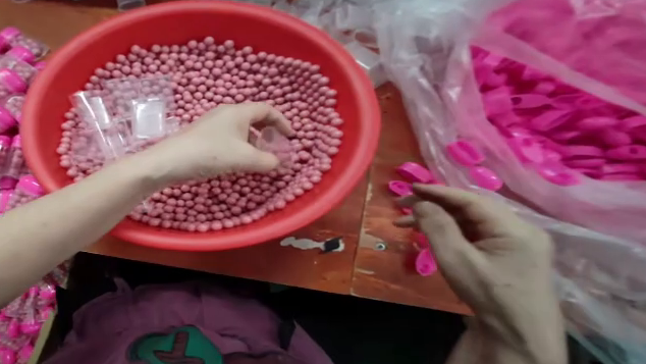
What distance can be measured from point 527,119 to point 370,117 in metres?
0.233

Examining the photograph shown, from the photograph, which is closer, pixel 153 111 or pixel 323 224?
pixel 153 111

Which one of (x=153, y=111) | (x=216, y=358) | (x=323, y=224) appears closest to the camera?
(x=216, y=358)

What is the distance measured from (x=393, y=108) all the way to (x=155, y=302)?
439mm

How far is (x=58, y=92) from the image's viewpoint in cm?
26.0

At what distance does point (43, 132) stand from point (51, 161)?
0.132 ft

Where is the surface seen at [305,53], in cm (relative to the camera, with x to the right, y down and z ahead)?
(-2.1, -16.9, 36.4)

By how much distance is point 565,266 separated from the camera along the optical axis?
458 mm

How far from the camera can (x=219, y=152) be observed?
0.229 m

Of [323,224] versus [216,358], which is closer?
[216,358]

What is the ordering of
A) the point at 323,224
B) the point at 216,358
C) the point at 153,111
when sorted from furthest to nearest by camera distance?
the point at 323,224
the point at 153,111
the point at 216,358

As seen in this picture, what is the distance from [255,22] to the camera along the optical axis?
34.4 cm

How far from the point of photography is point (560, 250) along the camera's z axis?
45.5cm

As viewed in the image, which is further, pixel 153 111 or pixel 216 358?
pixel 153 111

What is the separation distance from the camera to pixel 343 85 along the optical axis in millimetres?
361

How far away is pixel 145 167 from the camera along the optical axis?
7.85 inches

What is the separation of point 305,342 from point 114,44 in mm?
510

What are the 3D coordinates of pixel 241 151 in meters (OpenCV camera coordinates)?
(-0.058, -0.032, 0.246)

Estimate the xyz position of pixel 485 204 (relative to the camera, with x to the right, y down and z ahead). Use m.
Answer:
(0.104, 0.023, 0.301)

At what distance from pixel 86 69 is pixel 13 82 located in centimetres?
11.1

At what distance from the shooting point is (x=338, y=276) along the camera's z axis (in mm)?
409

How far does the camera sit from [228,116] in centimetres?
24.7

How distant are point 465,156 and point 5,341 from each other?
0.843m
